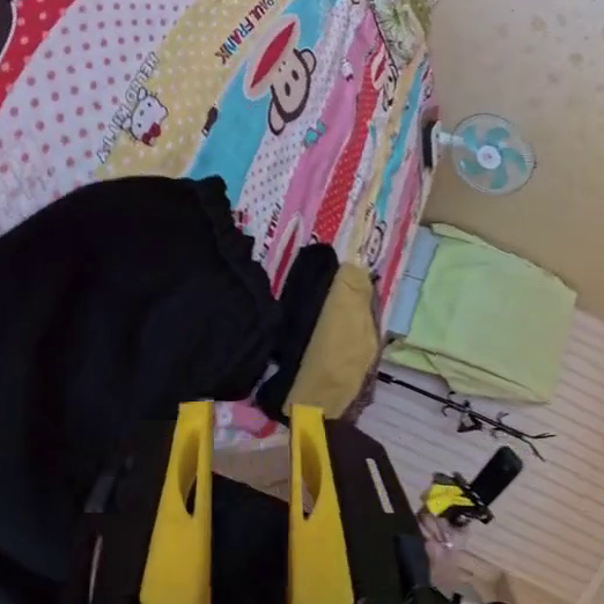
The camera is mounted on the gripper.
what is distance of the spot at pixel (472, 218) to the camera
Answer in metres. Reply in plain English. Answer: The spot at pixel (472, 218) sits about 2.11 metres away.
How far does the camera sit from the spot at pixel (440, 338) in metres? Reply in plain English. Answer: Around 2.11 metres.
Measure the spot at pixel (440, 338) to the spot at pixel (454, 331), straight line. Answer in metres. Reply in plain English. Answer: About 0.11 metres.
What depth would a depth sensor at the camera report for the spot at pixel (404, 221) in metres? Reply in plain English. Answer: It's about 1.26 metres away.
